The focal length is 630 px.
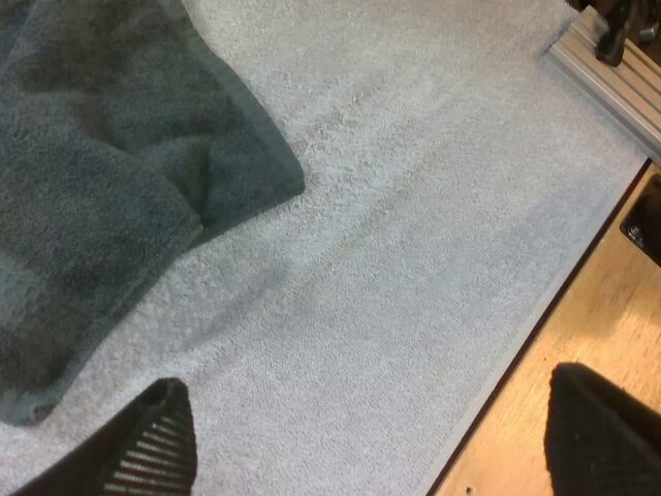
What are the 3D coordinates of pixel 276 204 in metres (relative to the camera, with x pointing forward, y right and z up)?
(0.385, -0.042, 0.034)

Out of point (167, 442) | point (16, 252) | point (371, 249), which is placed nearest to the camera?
point (167, 442)

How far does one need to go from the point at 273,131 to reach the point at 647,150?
0.31 meters

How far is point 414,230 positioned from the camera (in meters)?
0.42

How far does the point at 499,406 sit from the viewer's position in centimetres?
38.8

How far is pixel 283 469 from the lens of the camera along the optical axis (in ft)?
1.09

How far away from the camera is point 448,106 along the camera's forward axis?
46.6cm

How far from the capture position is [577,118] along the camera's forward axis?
0.51 metres

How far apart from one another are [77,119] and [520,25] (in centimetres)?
35.7

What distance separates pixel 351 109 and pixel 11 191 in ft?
0.71

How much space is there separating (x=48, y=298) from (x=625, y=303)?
1.223 feet

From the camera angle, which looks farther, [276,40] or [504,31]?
[504,31]

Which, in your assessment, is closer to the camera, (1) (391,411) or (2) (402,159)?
(1) (391,411)

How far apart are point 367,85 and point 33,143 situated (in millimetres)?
220

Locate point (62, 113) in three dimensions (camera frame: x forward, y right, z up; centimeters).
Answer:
(35.6, -15.8, 8.2)

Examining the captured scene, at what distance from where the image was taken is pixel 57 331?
1.021ft

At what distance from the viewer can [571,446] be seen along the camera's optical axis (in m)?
0.09

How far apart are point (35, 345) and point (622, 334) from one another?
1.203ft

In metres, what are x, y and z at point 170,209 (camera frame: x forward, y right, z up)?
(0.363, -0.100, 0.029)

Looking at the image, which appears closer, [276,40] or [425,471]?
[425,471]

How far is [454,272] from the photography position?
16.33 inches

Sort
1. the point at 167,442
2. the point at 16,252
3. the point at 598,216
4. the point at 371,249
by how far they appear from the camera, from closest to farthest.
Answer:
the point at 167,442 → the point at 16,252 → the point at 371,249 → the point at 598,216

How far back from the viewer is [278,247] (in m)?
0.38
